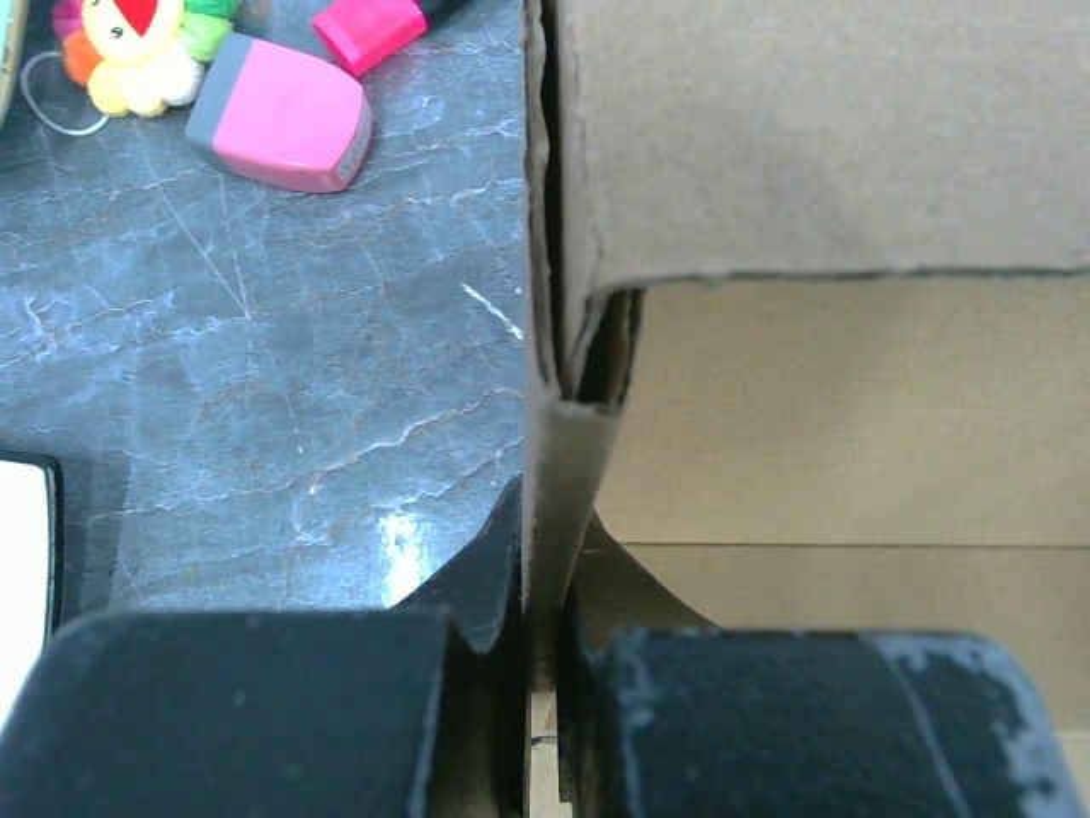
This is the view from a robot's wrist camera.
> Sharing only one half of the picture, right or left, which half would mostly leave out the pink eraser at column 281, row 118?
right
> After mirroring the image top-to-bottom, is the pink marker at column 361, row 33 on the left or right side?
left
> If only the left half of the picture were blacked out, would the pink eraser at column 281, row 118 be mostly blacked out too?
yes
